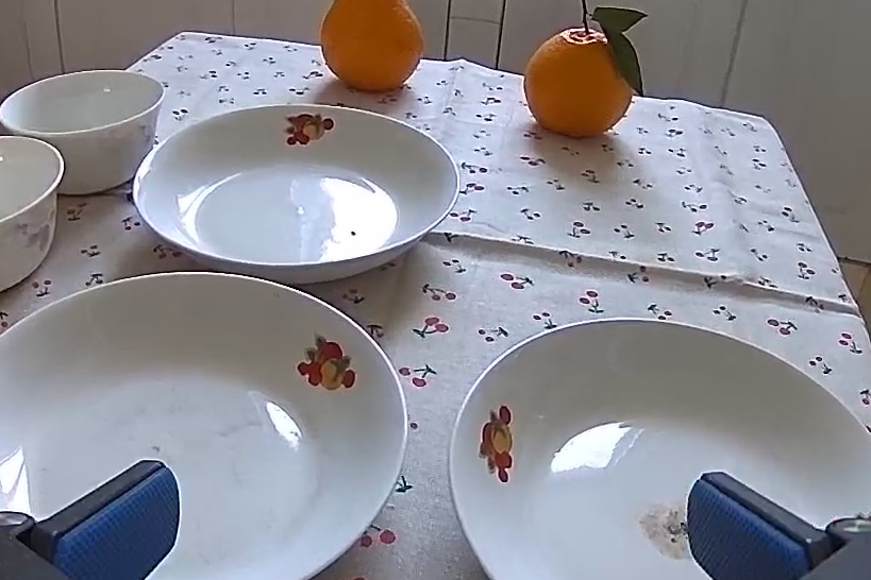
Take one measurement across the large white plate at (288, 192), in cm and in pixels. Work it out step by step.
Actual size ≈ 18.0 cm
Opposite edges: (133, 194), (456, 194)
Apparent size = 456 − 133 = 323 px
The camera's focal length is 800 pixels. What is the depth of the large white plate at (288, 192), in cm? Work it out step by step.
Distance = focal length × actual size ÷ apparent size = 800 × 18.0 ÷ 323 = 44.6 cm
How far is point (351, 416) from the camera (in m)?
0.311
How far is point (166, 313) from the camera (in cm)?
34.3
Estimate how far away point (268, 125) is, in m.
0.499
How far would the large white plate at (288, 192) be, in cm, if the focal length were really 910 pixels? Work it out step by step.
Distance = focal length × actual size ÷ apparent size = 910 × 18.0 ÷ 323 = 50.7 cm
